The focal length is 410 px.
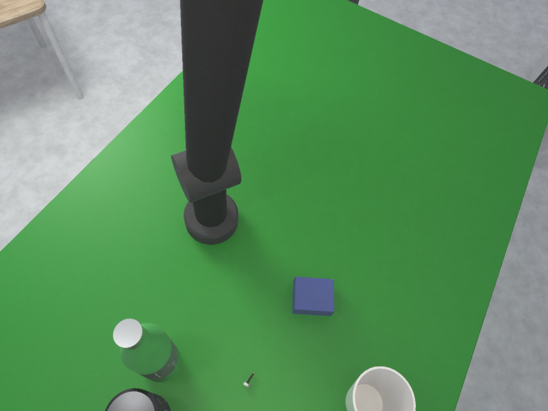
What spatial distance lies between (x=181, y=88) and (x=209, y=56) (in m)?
0.638

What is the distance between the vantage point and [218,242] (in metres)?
0.729

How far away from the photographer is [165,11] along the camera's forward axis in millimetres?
2130

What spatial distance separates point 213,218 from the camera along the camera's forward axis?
689 millimetres

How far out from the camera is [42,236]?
71.8cm

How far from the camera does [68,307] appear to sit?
666 millimetres

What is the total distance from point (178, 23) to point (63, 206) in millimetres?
1640

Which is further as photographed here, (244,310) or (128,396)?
(244,310)

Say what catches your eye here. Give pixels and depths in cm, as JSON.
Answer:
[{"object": "bottle", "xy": [147, 350], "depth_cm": 47.9}, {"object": "box", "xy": [313, 296], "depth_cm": 67.8}]

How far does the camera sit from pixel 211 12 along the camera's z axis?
10.21 inches

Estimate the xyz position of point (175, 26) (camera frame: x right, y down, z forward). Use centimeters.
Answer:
(-49.8, -90.8, 208.5)

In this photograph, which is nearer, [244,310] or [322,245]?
[244,310]

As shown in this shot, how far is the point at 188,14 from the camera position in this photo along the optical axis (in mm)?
275

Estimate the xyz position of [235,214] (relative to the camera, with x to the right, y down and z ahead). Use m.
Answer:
(-0.068, 0.016, 0.731)

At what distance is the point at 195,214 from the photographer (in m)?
0.708

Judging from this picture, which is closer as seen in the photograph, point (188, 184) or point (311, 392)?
point (188, 184)

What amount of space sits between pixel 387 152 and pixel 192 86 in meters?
0.601

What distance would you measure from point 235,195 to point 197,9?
1.766ft
